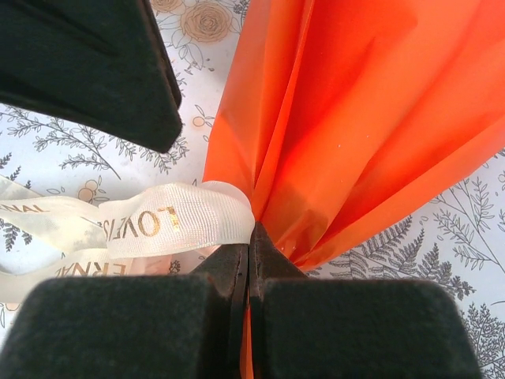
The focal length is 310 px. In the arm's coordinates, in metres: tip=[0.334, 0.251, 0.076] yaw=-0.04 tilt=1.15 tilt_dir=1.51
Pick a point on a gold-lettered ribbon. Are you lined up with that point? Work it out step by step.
Gold-lettered ribbon: pixel (173, 222)
Spot straight below the gripper: (250, 228)
Error right in the image: about -0.028 m
Error up in the image: about -0.005 m
Image right, in the arm's axes = (cos(yaw), sin(yaw)) = (cos(-0.04), sin(-0.04)) = (0.999, -0.040)
Image up, in the arm's axes = (-sin(yaw), cos(yaw)) = (0.040, 0.999)
Move = error right * image right + error up * image up = -0.028 * (0.999, -0.040) + (-0.005) * (0.040, 0.999) = (-0.028, -0.004) m
Target = tip + move = (0.334, 0.251) + (-0.028, -0.004) = (0.306, 0.247) m
Distance to move = sqrt((-0.028)^2 + (-0.004)^2) = 0.028 m
Lined up (within 0.02 m)? 0.028 >= 0.02, so no
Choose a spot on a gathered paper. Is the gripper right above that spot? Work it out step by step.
Gathered paper: pixel (371, 119)
Spot straight below the gripper: (250, 228)
Error right in the image: about 0.056 m
Error up in the image: about 0.049 m
Image right, in the arm's axes = (cos(yaw), sin(yaw)) = (cos(-0.04), sin(-0.04)) = (0.999, -0.040)
Image up, in the arm's axes = (-sin(yaw), cos(yaw)) = (0.040, 0.999)
Move = error right * image right + error up * image up = 0.056 * (0.999, -0.040) + 0.049 * (0.040, 0.999) = (0.058, 0.047) m
Target = tip + move = (0.334, 0.251) + (0.058, 0.047) = (0.392, 0.298) m
Distance to move = sqrt(0.058^2 + 0.047^2) = 0.075 m
Lined up (within 0.02 m)? 0.075 >= 0.02, so no
